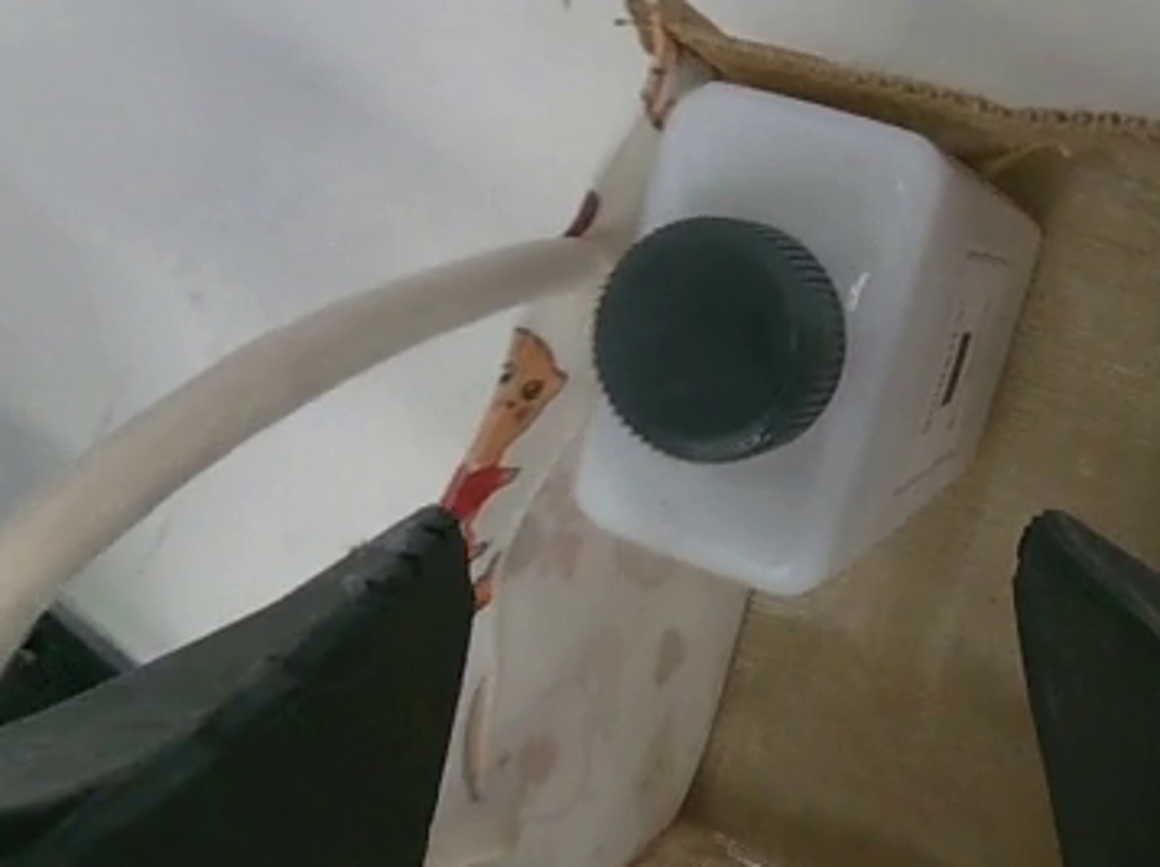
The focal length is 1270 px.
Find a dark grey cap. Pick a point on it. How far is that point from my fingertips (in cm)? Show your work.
Where the fingertips would meet: at (743, 536), depth ≈ 14.9 cm
Dark grey cap: at (768, 362), depth ≈ 17.4 cm
Forward = object depth - fingertip depth = 17.4 - 14.9 = 2.5 cm
Right of the fingertips ≈ 0.3 cm
Down from the fingertips ≈ -2.1 cm
Straight-line distance = √(forward² + right² + down²) = √(2.5² + 0.3² + (-2.1)²) = 3.3 cm
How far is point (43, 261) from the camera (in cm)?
44.8
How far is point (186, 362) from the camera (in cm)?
43.0
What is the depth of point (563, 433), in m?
0.244
